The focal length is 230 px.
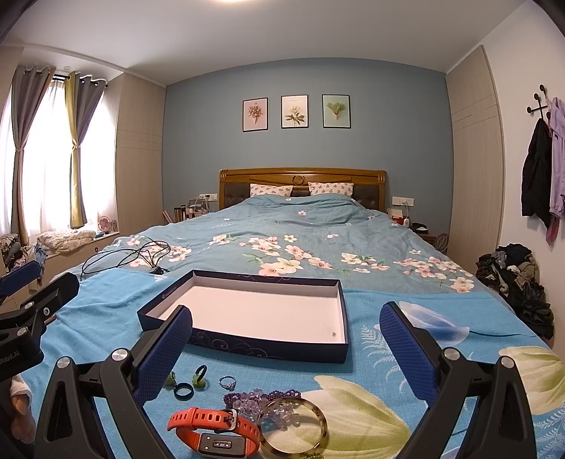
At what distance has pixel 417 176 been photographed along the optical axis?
2173mm

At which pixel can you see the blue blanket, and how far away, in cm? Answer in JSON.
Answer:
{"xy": [106, 313], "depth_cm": 30.3}

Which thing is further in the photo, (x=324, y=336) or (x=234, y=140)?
(x=234, y=140)

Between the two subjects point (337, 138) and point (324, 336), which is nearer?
point (324, 336)

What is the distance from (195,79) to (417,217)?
127.76 inches

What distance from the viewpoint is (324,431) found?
14.2 cm

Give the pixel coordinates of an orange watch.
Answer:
(212,434)

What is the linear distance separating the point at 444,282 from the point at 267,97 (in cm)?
251.1

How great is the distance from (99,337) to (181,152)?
2907 millimetres

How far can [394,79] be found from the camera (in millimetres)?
1992

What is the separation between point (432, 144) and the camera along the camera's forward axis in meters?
2.056

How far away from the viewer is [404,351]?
78 millimetres

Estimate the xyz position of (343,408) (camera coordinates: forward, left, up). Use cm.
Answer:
(17.2, -6.0, -17.5)

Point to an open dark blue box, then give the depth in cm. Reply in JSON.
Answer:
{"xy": [268, 349], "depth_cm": 24.9}

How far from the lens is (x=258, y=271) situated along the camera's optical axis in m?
0.663

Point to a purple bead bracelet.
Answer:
(261, 400)

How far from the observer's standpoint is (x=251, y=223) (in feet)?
4.174

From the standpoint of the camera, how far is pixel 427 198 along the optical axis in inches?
86.31

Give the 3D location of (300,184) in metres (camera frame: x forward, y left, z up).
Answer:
(2.351, -0.185, 0.464)

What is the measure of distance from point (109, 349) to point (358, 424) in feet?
1.065

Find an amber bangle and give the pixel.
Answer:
(294, 430)

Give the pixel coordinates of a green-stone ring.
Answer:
[199,378]

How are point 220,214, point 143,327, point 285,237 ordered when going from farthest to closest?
point 220,214
point 285,237
point 143,327
